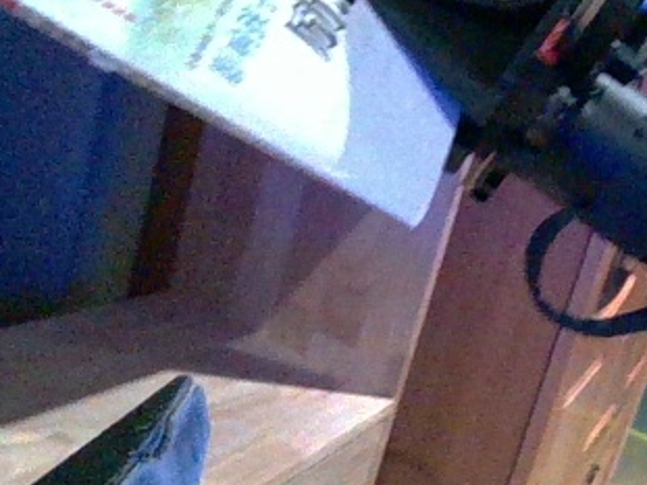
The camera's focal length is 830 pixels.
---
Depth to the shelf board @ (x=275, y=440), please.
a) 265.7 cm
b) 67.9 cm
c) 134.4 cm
b)
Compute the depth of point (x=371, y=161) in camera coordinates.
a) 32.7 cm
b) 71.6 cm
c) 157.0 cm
a)
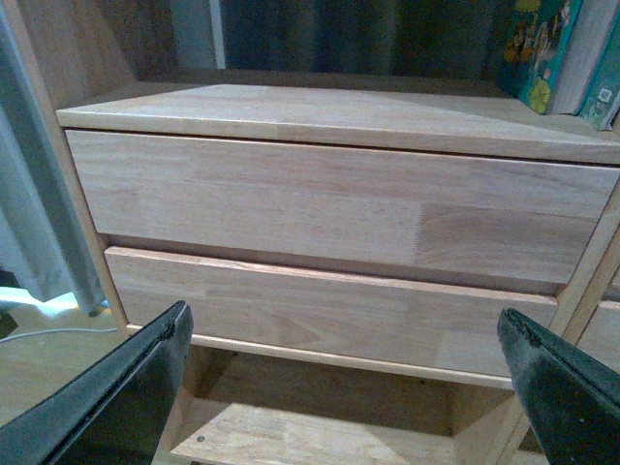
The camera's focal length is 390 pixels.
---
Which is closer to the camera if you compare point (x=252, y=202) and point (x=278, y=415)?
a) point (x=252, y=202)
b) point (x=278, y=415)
a)
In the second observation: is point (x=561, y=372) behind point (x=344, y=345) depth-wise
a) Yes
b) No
b)
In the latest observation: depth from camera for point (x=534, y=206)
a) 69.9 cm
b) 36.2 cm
b)
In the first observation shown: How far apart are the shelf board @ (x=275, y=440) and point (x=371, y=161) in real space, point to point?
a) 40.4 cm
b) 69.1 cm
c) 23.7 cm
a)
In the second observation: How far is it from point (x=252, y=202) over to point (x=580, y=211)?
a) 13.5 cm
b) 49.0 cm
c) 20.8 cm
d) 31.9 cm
d)
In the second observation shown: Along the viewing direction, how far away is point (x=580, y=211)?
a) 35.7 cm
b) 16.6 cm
a)
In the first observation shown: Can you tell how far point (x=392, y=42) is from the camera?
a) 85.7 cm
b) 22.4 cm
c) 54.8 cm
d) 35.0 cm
d)
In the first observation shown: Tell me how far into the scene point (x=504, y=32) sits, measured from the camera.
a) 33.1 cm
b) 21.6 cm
a)
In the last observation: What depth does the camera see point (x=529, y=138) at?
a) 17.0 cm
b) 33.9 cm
b)
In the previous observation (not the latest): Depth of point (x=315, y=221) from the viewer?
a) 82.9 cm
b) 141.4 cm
a)
